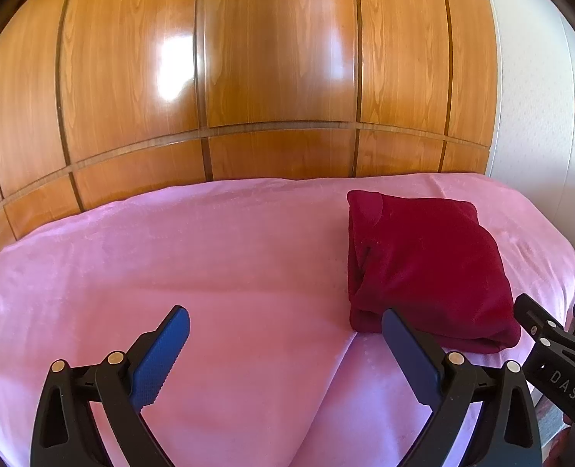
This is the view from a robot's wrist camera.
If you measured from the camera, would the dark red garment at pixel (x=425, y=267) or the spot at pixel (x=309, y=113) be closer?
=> the dark red garment at pixel (x=425, y=267)
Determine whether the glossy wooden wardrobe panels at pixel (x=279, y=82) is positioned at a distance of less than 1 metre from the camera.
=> yes
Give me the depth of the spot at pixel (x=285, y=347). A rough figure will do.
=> 0.21 metres
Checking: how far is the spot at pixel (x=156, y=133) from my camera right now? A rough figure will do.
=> 0.47 metres
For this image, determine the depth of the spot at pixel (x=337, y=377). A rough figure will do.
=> 0.18 metres
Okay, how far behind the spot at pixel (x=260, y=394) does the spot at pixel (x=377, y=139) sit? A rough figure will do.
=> 0.46 metres
